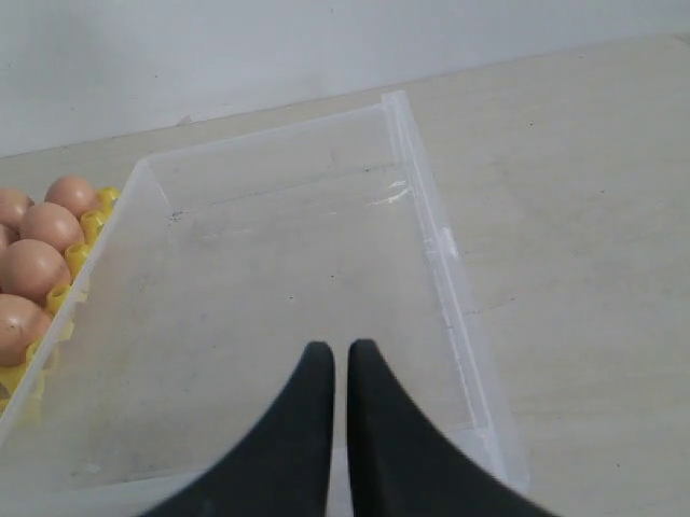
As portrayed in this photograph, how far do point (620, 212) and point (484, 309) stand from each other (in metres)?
0.14

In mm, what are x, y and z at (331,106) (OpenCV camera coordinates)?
(-15, -159, 652)

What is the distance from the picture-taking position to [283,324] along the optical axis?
36.6 cm

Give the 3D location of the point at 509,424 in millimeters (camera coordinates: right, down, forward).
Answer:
(85, 97, 274)

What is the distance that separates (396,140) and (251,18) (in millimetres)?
254

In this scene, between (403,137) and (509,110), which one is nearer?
(403,137)

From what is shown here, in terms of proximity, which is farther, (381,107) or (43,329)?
(381,107)

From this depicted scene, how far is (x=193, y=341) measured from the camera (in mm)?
370

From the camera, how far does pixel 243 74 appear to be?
657 millimetres

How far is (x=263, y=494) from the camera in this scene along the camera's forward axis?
0.211 feet

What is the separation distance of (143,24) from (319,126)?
282mm

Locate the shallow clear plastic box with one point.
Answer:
(426,206)

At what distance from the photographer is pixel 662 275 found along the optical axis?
34.0 cm

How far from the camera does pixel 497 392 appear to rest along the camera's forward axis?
0.29 m

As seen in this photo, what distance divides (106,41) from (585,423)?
2.055 feet

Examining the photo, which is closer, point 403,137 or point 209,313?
point 209,313

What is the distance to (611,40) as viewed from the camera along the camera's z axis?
64.4 cm

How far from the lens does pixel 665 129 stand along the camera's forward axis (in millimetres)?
471
